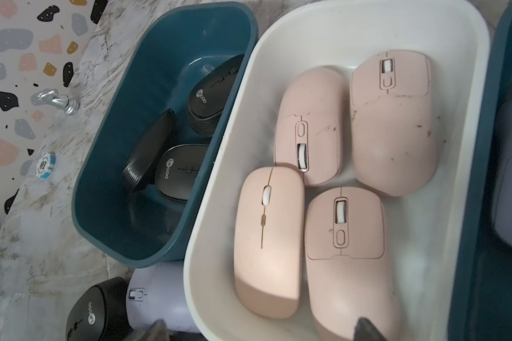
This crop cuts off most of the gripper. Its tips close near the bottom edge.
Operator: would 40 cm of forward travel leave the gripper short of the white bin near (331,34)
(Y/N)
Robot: N
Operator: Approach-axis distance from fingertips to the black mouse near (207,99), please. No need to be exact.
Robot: 23 cm
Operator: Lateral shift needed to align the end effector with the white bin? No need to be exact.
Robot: 6 cm to the right
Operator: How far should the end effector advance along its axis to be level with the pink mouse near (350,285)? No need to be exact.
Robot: 7 cm
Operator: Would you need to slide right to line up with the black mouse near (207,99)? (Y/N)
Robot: N
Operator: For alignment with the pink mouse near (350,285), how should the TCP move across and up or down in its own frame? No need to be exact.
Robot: 6 cm to the right and 5 cm down
